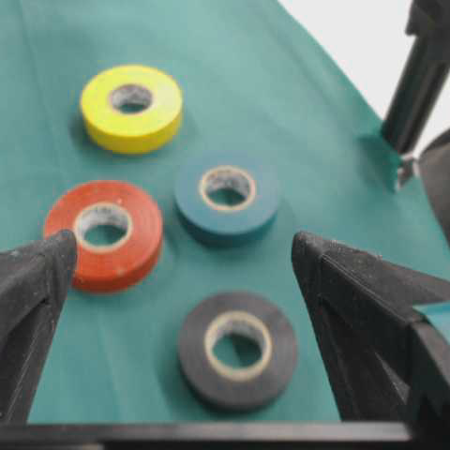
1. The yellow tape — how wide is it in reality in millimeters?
74 mm
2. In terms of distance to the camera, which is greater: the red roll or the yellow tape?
The yellow tape
